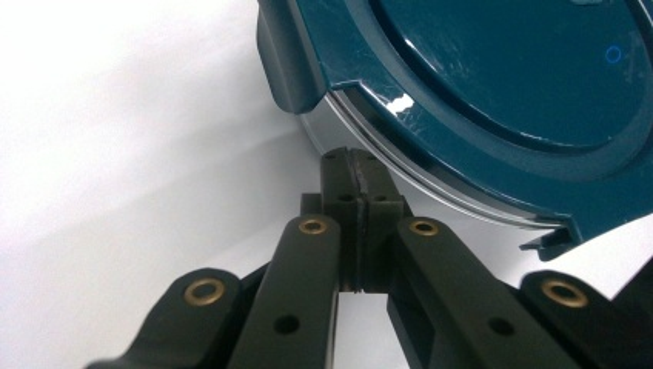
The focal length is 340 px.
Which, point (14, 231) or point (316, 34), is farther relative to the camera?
point (14, 231)

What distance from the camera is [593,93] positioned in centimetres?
12.6

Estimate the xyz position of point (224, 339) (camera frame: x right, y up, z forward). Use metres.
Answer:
(-0.016, -0.025, 0.053)

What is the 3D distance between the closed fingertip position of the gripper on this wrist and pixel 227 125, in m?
0.09

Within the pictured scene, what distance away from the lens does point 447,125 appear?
99mm

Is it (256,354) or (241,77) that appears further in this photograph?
(241,77)

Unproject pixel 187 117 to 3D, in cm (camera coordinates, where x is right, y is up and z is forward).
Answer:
(-6.7, 3.3, 16.1)

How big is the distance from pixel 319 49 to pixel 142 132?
10.4 centimetres

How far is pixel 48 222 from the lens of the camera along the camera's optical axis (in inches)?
5.19

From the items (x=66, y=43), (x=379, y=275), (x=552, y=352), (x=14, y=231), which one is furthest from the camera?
(x=66, y=43)

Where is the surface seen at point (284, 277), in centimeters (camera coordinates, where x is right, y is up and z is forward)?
(-0.8, -1.7, 6.2)

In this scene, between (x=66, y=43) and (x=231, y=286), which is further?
(x=66, y=43)

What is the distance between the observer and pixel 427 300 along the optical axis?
6.2 cm

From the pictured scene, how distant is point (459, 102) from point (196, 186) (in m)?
0.12

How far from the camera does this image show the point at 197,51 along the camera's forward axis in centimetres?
17.2

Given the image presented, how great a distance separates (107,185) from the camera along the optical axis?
142 mm

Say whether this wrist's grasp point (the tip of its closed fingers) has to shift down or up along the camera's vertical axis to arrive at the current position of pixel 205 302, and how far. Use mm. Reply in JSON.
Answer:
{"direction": "down", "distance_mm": 18}

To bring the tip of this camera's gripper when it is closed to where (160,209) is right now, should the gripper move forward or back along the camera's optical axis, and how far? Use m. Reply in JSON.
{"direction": "forward", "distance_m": 0.035}

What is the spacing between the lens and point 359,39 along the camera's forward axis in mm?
97

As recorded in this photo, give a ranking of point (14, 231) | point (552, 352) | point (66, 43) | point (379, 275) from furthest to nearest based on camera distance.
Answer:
1. point (66, 43)
2. point (14, 231)
3. point (379, 275)
4. point (552, 352)

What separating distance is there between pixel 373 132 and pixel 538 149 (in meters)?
0.06

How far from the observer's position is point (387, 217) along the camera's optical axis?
82 millimetres

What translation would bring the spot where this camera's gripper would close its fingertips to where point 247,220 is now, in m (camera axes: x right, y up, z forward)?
(-0.047, -0.015, 0.046)

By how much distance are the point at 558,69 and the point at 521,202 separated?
0.06m

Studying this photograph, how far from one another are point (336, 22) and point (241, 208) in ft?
0.31

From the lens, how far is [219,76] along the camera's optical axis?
173 millimetres

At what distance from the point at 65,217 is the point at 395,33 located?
0.471 feet
